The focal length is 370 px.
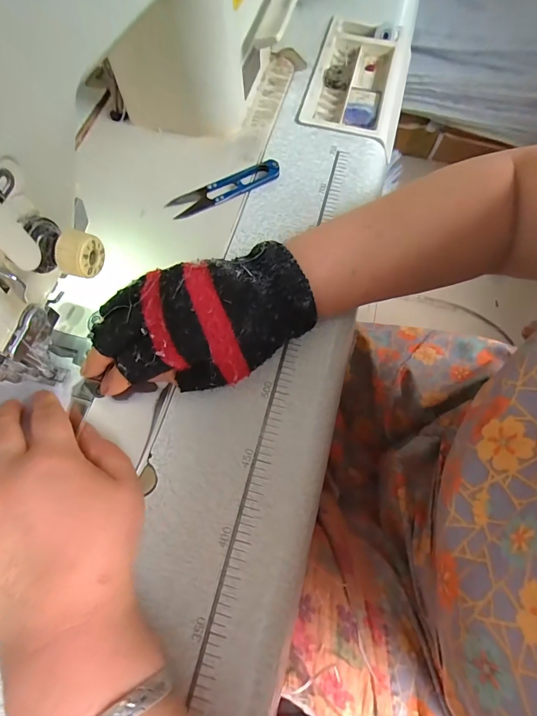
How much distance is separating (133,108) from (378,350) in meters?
0.362

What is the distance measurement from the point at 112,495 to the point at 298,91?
0.420 m

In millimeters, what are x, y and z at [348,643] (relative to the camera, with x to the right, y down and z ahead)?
(64, 231, 302)

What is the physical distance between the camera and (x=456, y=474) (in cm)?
22.5

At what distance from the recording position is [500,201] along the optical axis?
26.8 centimetres

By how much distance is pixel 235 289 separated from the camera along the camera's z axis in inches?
9.15

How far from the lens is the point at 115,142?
376 mm

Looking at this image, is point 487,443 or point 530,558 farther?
point 487,443

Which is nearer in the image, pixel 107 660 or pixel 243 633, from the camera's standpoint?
pixel 107 660

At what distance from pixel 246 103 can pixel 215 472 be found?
0.344 metres

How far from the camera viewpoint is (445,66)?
1.052 m

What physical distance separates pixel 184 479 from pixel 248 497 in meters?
0.044

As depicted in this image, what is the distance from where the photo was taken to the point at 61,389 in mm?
262

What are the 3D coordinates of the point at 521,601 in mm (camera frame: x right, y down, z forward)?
(110, 105, 161)

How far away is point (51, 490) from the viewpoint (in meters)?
0.188

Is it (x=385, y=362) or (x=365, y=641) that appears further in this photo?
(x=385, y=362)

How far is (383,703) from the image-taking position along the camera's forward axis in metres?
0.293

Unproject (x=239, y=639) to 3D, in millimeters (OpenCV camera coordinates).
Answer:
(-17, 162, 214)

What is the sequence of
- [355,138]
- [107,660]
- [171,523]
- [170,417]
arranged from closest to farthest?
[107,660]
[171,523]
[170,417]
[355,138]

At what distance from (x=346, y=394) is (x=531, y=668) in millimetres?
317

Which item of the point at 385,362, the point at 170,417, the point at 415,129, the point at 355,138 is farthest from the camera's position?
the point at 415,129

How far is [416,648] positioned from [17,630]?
290 mm

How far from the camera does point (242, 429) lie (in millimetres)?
258
